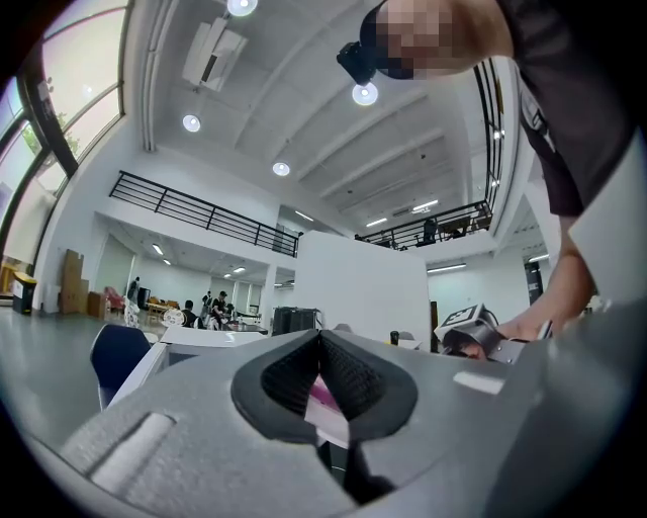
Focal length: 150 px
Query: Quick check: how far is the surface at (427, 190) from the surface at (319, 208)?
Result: 4.30 m.
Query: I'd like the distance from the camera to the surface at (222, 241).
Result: 3.57 m.
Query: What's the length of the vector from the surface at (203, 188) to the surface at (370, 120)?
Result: 4.72 m.
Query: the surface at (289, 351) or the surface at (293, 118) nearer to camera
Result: The surface at (289, 351).
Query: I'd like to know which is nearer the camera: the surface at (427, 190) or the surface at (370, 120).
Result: The surface at (370, 120).
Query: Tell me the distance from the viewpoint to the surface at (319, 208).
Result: 5.90 m.
